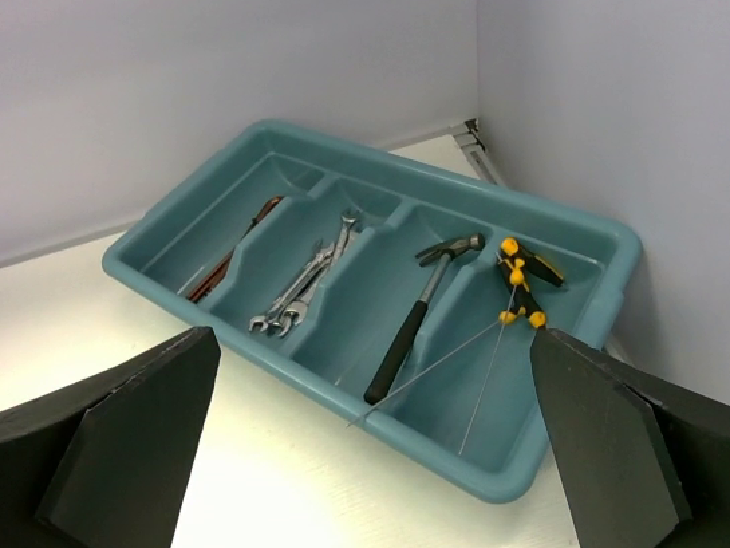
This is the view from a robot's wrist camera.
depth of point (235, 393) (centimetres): 56.5
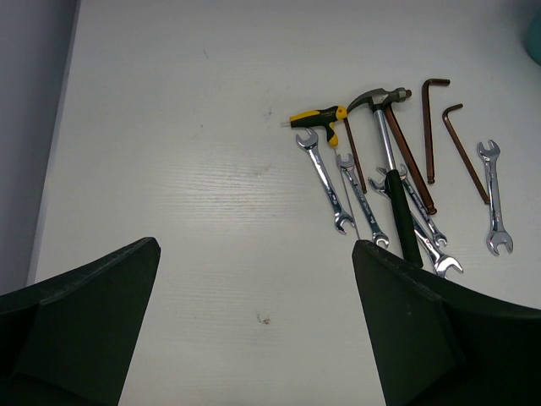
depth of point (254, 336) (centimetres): 39.0
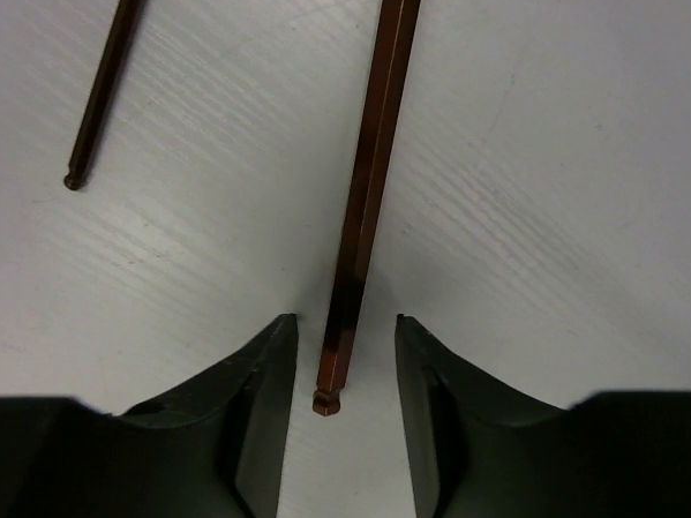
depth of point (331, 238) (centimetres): 14.5
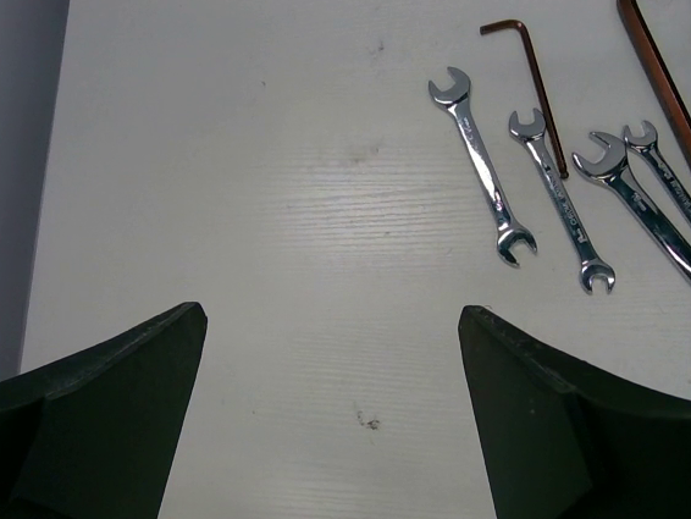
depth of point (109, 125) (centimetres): 40.1
